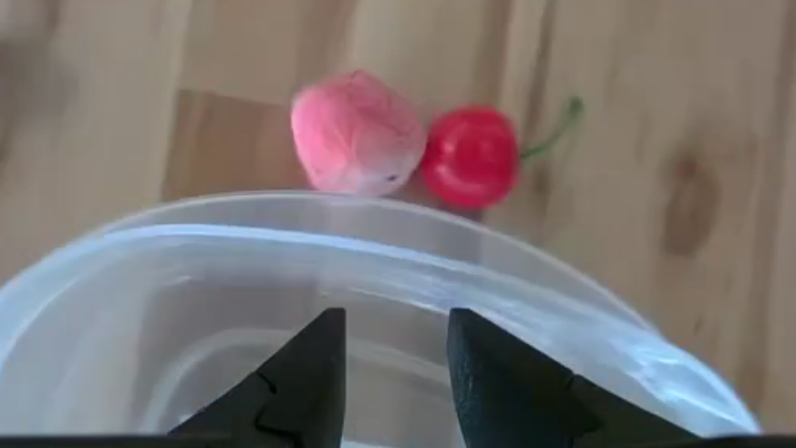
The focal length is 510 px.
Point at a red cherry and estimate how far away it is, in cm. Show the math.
Pixel: (472, 158)
Edges: (468, 108), (468, 210)
Size in pixels = 210 − 108 = 102 px
True size ≈ 2.7 cm
Distance = focal length × true size / size in pixels = 510 × 2.7 / 102 = 13.5 cm
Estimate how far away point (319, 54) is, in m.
0.139
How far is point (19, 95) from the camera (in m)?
0.129
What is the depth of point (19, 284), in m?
0.129
